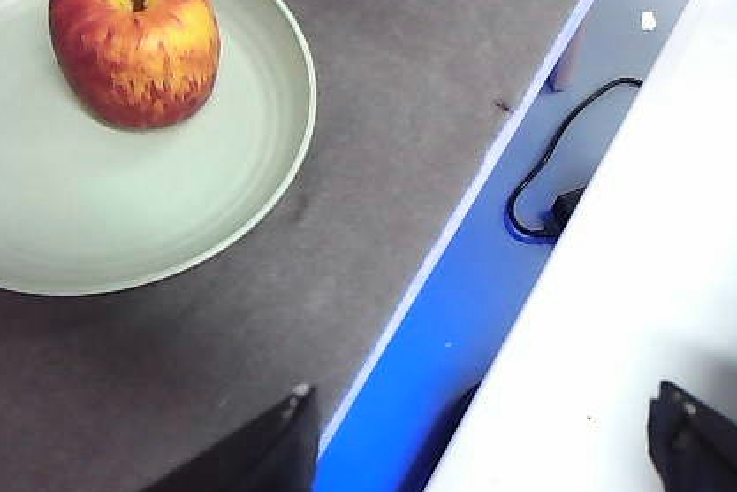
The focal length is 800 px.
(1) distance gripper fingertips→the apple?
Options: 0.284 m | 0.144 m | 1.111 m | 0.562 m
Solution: 0.284 m
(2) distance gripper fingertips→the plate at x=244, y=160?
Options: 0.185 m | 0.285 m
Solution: 0.285 m
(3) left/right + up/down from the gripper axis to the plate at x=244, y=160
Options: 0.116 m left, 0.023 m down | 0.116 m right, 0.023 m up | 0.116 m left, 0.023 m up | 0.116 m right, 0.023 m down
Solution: 0.116 m left, 0.023 m down
